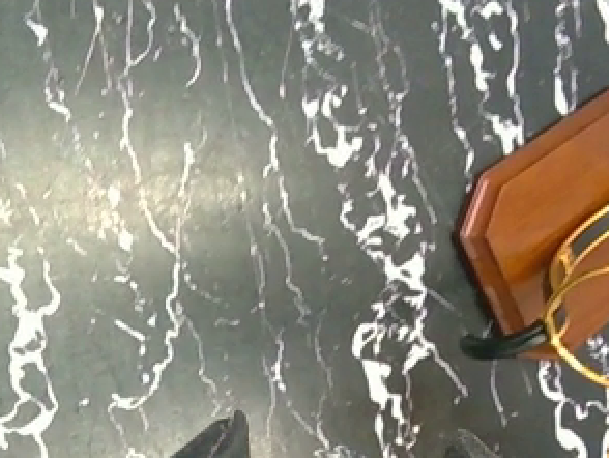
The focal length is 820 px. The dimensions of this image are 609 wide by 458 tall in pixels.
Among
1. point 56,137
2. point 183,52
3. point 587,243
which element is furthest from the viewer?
point 587,243

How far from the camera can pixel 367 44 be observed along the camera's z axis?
0.490 meters

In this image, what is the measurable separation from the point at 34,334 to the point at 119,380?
0.046 m

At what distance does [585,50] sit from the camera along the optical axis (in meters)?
0.574

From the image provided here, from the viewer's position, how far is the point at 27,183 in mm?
393

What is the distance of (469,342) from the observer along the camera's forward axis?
1.466 feet

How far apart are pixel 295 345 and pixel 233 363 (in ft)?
0.126

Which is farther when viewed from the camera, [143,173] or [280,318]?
[280,318]

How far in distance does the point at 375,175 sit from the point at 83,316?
187 mm

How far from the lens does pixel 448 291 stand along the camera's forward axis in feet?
1.646

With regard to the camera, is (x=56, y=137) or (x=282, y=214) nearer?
(x=56, y=137)

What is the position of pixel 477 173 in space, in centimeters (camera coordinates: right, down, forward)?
(11.0, -3.5, 52.0)

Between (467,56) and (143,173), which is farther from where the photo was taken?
(467,56)

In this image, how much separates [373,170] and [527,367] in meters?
0.170

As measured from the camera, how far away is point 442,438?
49.0 cm

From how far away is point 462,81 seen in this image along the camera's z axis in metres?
0.521

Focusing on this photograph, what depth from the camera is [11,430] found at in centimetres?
37.7

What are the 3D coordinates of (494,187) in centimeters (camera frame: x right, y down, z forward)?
(11.8, -2.5, 50.8)

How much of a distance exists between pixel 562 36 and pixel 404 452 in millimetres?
302

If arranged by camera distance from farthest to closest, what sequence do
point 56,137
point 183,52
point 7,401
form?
point 183,52 > point 56,137 > point 7,401

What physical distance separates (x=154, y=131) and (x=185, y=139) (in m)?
0.017

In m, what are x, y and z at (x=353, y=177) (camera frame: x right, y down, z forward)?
(0.029, -0.029, 0.477)

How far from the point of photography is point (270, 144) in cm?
45.4
